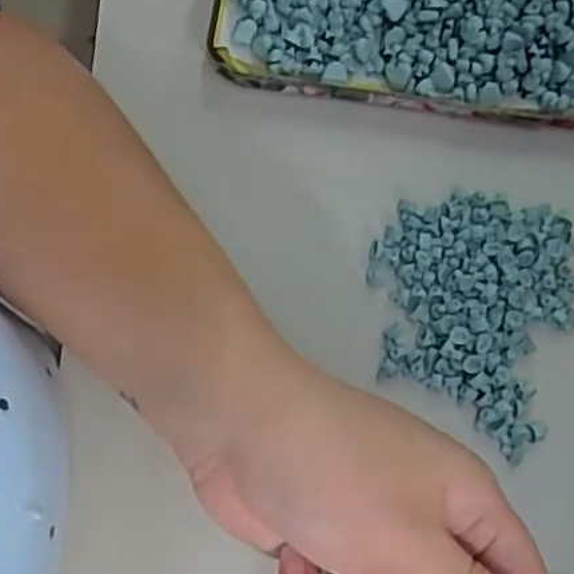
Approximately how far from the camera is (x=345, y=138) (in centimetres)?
35.4

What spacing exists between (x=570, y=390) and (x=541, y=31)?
0.538ft

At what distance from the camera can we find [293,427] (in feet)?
0.690

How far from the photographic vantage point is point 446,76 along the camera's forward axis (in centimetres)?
34.8

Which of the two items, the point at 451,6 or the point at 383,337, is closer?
the point at 383,337

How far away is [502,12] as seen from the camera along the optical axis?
35.8 cm

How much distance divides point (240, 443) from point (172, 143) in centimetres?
18.5

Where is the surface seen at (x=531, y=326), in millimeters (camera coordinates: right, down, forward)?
(104, 17, 321)

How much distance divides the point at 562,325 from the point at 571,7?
0.147m

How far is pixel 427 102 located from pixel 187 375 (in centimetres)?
18.5

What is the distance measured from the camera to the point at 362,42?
0.354m

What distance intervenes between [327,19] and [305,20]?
0.036ft

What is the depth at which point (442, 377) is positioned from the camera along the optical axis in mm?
314

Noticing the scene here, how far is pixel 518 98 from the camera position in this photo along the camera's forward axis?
34.9 cm

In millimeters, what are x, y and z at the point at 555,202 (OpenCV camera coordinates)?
(119, -37, 338)

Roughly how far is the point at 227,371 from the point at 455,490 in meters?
0.076

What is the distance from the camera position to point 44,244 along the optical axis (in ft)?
0.835

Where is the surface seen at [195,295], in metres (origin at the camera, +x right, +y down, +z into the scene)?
(-0.029, 0.003, 0.246)

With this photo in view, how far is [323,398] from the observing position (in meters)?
0.221
